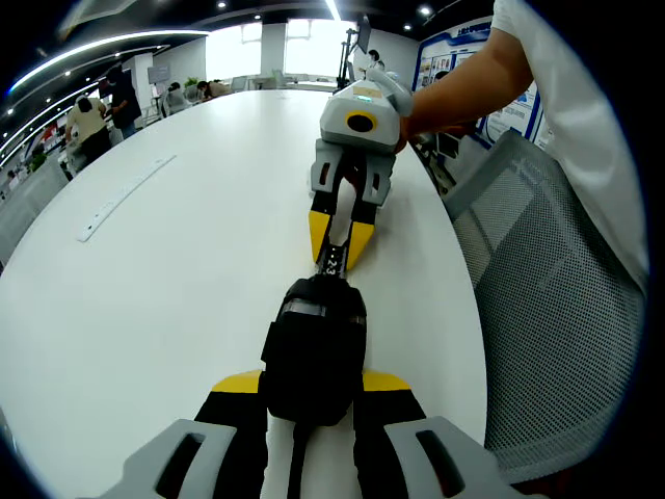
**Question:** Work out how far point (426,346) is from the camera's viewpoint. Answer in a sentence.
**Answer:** It's roughly 17.5 cm from the lens.

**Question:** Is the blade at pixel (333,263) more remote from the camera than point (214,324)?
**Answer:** yes

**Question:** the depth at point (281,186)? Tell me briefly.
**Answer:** Estimated at 31.4 cm.

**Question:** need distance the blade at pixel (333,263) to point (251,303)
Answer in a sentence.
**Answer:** That's roughly 8.6 cm.

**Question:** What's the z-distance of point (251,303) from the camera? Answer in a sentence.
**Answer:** The camera is 18.9 cm from point (251,303).

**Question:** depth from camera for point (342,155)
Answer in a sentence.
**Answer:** I'd say 21.4 cm.

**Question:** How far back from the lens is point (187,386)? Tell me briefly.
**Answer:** Estimated at 13.3 cm.

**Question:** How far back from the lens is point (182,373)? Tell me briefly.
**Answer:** Looks like 13.8 cm.

